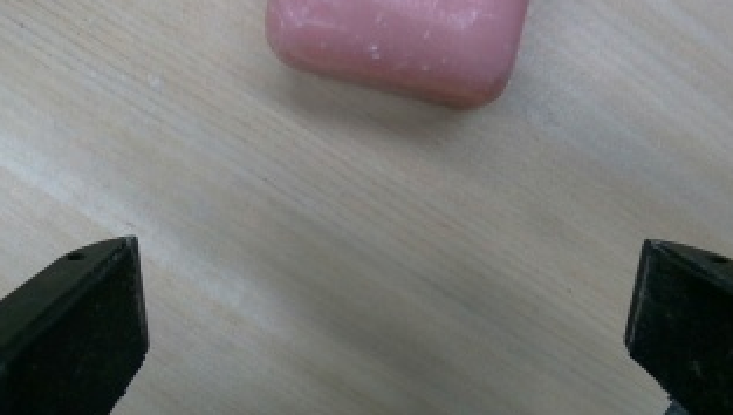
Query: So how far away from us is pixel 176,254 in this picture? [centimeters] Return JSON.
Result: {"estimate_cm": 13.3}
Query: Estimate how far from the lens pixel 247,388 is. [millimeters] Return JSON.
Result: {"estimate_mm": 135}
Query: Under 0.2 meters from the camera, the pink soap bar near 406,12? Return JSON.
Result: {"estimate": true}
